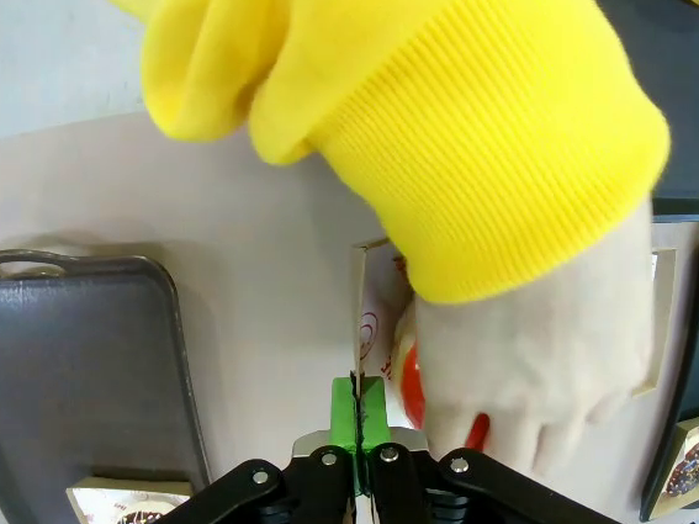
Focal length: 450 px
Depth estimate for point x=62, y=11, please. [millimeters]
275 mm.

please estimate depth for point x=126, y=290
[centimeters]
32.2 cm.

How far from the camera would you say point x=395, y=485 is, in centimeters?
8.9 cm.

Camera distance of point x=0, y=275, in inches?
12.1 in.

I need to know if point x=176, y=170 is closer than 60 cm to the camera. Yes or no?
Yes.

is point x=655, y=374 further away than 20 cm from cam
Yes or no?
Yes.

